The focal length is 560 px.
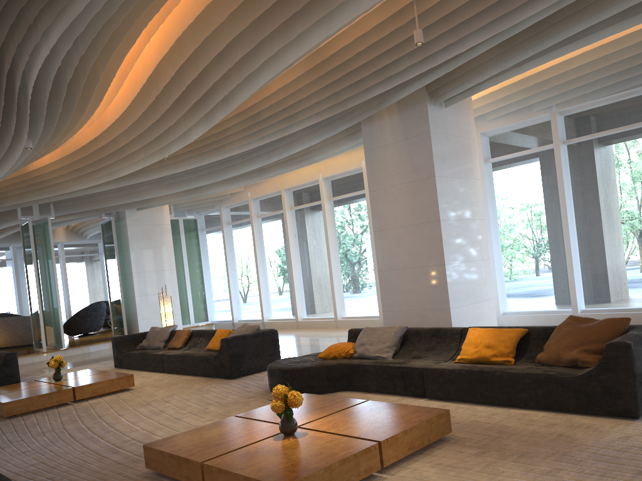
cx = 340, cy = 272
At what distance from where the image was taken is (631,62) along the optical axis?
25.0ft

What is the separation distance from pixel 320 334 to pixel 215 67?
22.4 feet

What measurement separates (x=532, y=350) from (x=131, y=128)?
22.4 feet

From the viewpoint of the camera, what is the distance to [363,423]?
3969mm

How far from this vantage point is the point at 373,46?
6427mm

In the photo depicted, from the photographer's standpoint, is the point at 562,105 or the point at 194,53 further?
the point at 562,105

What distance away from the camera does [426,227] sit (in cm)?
797

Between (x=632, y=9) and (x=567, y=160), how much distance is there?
3610 mm

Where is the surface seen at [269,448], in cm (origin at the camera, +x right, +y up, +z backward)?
(-46, -115, -364)

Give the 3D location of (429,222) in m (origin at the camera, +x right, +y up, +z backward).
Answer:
(1.27, 0.71, -7.92)

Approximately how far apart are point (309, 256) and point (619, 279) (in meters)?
7.13

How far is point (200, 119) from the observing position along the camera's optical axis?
26.2ft

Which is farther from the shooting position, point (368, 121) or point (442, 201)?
point (368, 121)

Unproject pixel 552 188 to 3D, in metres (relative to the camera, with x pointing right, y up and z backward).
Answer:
(3.57, 1.41, -9.34)

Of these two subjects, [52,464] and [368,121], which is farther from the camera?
[368,121]

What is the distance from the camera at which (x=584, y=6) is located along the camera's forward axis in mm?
5510

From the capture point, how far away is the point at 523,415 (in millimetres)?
4451

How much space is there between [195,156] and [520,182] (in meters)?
5.77

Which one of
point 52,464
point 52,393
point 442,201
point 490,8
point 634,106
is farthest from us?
point 634,106

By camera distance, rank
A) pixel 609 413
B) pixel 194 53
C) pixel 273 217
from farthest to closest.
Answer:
pixel 273 217 > pixel 194 53 > pixel 609 413

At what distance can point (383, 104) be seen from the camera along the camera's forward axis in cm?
769

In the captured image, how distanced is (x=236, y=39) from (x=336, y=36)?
50.9 inches

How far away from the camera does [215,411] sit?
5813 millimetres
